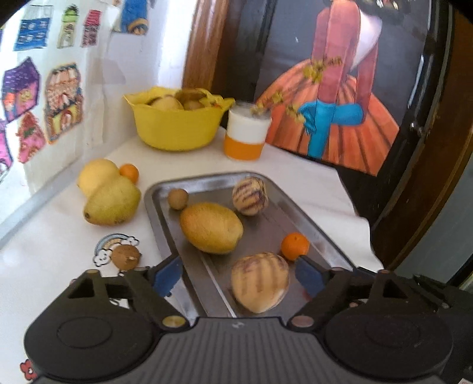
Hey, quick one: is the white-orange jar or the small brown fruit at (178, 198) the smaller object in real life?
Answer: The small brown fruit.
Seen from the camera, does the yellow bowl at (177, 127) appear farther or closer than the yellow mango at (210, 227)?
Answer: Farther.
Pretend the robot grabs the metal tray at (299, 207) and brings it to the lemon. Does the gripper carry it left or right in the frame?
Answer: Left.
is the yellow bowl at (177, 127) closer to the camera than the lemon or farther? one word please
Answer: Farther.
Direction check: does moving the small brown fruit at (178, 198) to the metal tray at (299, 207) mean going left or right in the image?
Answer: Right.
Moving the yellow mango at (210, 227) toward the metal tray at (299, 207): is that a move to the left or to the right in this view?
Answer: Right.
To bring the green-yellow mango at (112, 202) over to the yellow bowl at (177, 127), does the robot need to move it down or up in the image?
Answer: Up.
